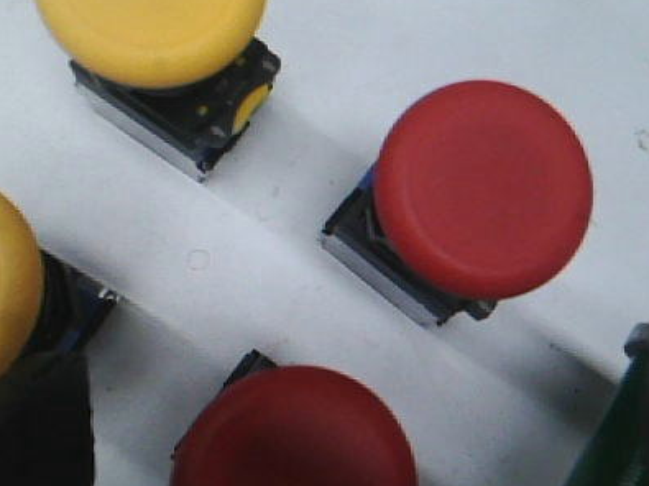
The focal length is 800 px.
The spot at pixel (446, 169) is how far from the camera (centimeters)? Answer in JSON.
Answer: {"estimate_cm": 13.5}
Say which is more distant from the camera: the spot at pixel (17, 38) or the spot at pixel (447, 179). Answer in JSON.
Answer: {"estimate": "spot at pixel (17, 38)"}
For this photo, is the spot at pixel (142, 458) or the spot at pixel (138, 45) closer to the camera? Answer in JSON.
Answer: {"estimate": "spot at pixel (138, 45)"}
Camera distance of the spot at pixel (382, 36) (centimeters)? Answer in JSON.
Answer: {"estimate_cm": 21.7}
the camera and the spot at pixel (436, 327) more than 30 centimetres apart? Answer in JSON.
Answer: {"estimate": false}
